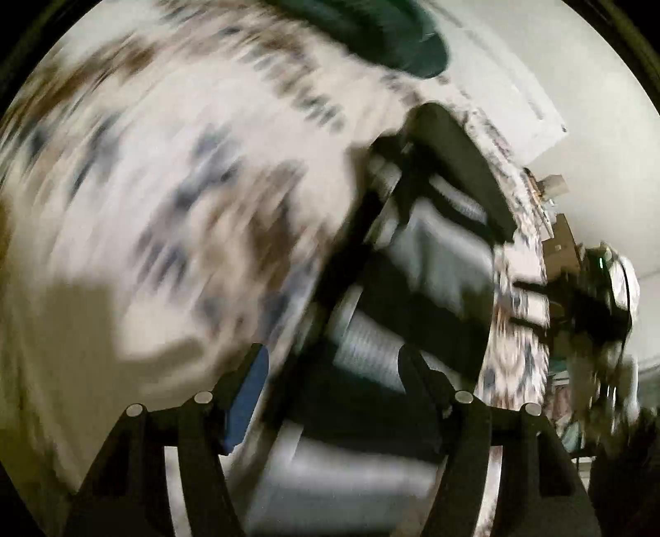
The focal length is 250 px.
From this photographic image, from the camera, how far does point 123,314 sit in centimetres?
15.0

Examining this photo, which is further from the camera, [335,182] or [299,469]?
[335,182]

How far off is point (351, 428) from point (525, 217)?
836 millimetres

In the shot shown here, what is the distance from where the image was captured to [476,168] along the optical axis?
43.4 cm

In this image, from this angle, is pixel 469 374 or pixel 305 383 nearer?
pixel 305 383

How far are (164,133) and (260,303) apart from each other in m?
0.213

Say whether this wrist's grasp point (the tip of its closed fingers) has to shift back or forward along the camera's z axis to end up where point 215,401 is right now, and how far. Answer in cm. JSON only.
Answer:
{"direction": "back", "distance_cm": 5.7}

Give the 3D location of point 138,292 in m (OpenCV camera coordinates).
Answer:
(-0.157, 0.012, 0.160)

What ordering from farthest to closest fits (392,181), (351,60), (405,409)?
1. (351,60)
2. (392,181)
3. (405,409)

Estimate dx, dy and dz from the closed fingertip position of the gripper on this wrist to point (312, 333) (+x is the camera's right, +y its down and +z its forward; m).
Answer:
(-0.019, 0.015, 0.095)

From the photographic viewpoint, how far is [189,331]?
6.90 inches

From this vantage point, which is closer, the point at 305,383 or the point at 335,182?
the point at 305,383

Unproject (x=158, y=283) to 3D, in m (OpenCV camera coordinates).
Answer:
(-0.142, 0.004, 0.171)

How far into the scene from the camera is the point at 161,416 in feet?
0.208

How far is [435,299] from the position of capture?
0.246 meters

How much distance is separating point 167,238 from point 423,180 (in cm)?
30.4

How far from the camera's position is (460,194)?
35.5 centimetres

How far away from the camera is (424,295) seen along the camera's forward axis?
241 millimetres

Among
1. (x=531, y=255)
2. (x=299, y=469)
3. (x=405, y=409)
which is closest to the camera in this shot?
(x=299, y=469)

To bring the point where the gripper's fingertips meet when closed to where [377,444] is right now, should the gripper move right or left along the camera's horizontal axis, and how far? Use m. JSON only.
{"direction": "right", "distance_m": 0.038}

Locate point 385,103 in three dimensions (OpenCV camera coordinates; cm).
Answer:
(10.4, -35.1, 41.6)

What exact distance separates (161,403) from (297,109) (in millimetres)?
376

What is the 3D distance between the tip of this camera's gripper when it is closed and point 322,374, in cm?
6.7

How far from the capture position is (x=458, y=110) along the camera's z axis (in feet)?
2.187

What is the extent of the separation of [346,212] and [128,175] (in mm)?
241

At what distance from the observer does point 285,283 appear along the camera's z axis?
0.745 ft

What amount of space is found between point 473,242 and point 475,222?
0.053 meters
